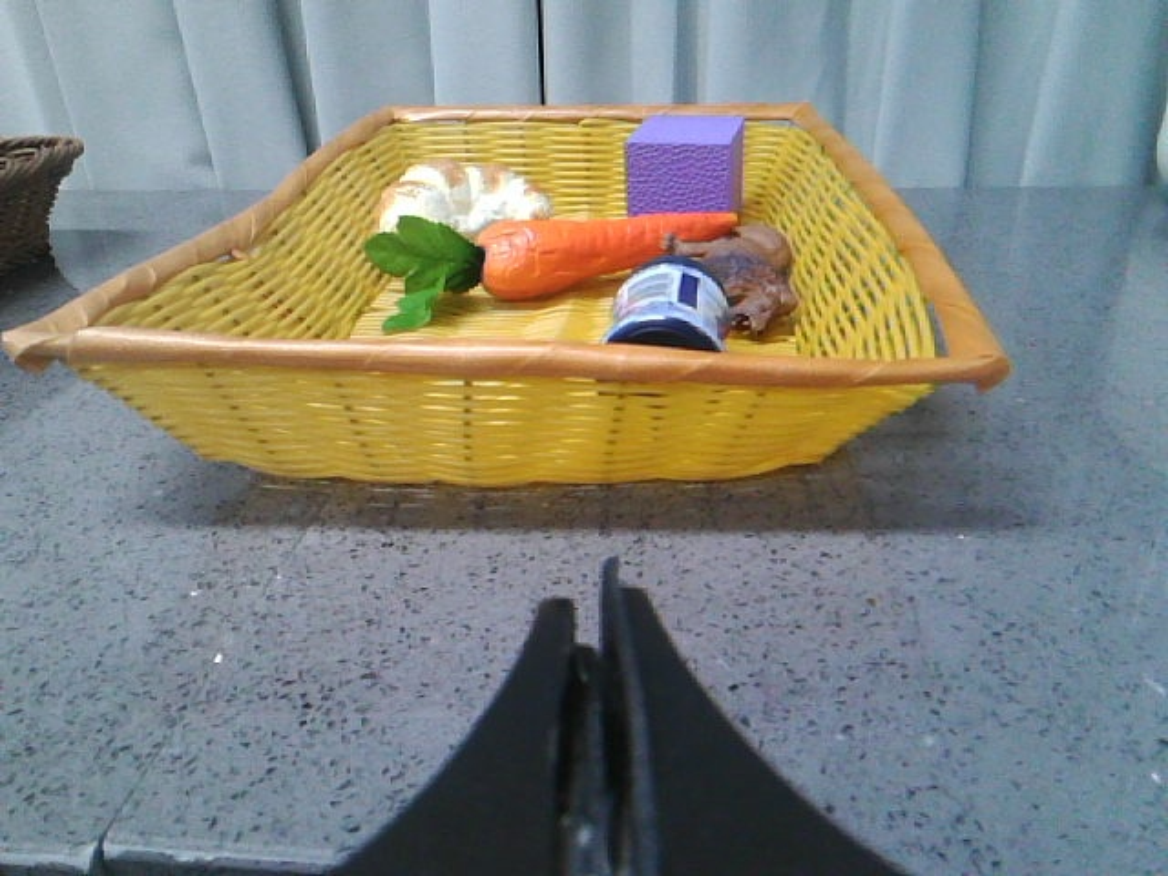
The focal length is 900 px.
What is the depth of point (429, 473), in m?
0.294
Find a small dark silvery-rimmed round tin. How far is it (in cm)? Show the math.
Location: (670, 303)
Edge pixels: (615, 297), (728, 307)
Size in pixels = √((728 - 615)² + (307 - 297)²) = 113 px
True size ≈ 4.4 cm
Distance = focal length · true size / size in pixels = 900 · 4.4 / 113 = 35.0 cm
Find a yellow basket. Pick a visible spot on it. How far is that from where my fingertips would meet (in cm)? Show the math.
Where the fingertips would meet: at (601, 663), depth ≈ 11.7 cm
Yellow basket: at (513, 411), depth ≈ 26.4 cm
Forward = object depth - fingertip depth = 26.4 - 11.7 = 14.7 cm
Right of the fingertips ≈ -2.2 cm
Down from the fingertips ≈ -3.4 cm
Distance = √(forward² + right² + down²) = √(14.7² + (-2.2)² + (-3.4)²) = 15.2 cm
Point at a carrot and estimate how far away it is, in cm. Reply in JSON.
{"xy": [594, 252], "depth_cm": 45.7}
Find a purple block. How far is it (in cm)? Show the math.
Location: (685, 165)
Edge pixels: (626, 166), (741, 166)
Size in pixels = 741 - 626 = 115 px
True size ≈ 6.4 cm
Distance = focal length · true size / size in pixels = 900 · 6.4 / 115 = 50.1 cm
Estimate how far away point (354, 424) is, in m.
0.274
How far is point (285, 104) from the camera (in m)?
0.732
